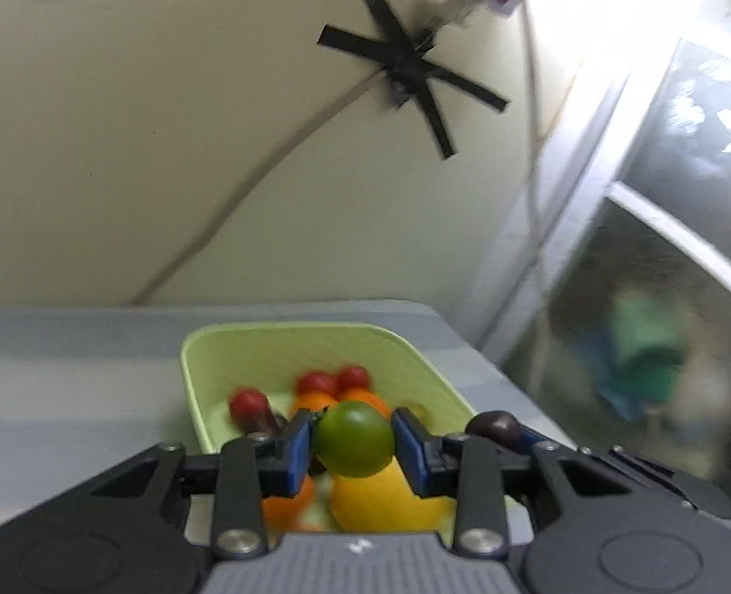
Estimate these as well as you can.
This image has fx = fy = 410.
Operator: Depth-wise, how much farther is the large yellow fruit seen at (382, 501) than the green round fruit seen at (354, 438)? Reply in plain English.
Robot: by 48 millimeters
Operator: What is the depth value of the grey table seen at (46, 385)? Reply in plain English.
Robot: About 204 millimeters from the camera.
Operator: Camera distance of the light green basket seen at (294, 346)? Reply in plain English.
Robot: That's 280 millimeters.
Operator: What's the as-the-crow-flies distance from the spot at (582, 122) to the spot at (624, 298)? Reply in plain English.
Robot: Around 226 millimeters.
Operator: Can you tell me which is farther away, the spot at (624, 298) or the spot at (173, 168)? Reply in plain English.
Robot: The farther one is the spot at (624, 298).
